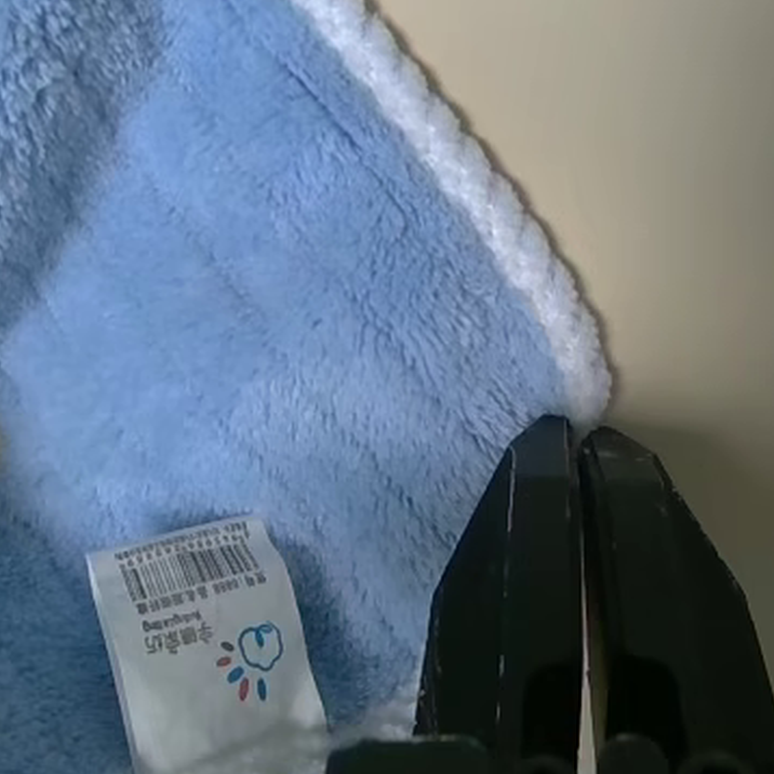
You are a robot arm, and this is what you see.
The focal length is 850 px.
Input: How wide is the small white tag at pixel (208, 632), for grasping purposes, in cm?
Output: 2.5 cm.
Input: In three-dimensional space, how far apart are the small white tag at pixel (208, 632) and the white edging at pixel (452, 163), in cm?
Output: 7.1 cm.
